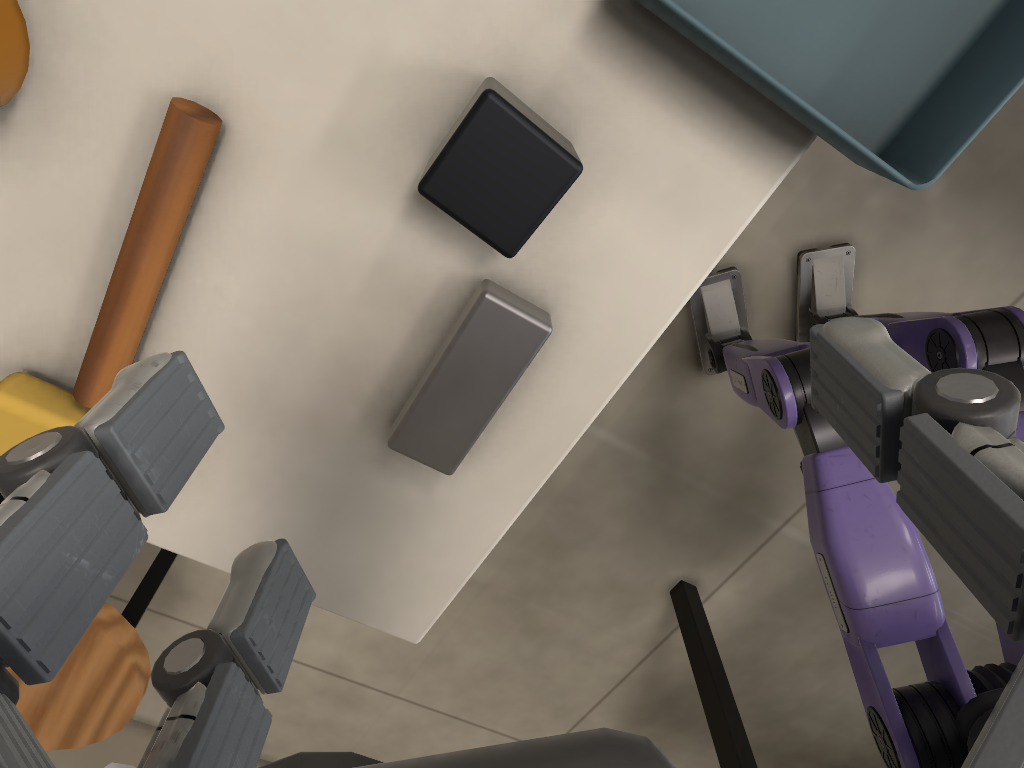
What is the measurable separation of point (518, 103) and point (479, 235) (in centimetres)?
6.8

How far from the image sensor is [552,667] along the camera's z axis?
180.5 centimetres

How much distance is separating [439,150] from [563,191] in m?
0.065

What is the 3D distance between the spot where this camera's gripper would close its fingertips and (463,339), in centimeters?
25.6

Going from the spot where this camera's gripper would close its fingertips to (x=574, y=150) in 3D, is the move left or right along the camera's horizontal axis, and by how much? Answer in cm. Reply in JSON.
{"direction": "right", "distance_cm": 3.0}

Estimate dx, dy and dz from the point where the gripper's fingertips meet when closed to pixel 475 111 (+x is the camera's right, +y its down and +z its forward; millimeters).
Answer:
(-19, -135, 156)

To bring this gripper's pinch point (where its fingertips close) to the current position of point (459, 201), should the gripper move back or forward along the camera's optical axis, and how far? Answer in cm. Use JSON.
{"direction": "forward", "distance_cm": 17.6}

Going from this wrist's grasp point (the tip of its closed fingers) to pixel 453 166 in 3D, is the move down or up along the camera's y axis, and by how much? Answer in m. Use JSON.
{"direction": "up", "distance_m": 0.113}

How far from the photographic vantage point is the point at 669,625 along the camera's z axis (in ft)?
5.684

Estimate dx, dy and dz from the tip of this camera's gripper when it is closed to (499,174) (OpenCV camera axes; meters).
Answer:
(-0.008, -0.110, 0.170)

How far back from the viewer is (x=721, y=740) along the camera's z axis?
4.310ft

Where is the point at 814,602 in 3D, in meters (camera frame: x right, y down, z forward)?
(0.762, 0.551, 1.701)

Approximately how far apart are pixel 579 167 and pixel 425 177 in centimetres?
7.4

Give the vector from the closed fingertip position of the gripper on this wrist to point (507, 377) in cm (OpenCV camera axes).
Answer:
(-0.5, -1.4, 26.5)

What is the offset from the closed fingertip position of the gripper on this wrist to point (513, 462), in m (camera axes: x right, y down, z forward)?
(-0.001, 0.046, 0.328)

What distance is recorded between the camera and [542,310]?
41.8cm

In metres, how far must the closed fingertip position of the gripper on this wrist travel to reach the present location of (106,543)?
0.083

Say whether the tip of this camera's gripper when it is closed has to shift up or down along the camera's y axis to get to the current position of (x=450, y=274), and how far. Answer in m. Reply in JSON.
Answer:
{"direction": "up", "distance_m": 0.076}

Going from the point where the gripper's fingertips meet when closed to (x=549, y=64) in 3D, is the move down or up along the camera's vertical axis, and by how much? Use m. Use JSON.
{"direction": "up", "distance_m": 0.178}

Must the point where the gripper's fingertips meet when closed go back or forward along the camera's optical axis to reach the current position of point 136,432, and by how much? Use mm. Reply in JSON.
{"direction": "back", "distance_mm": 32}
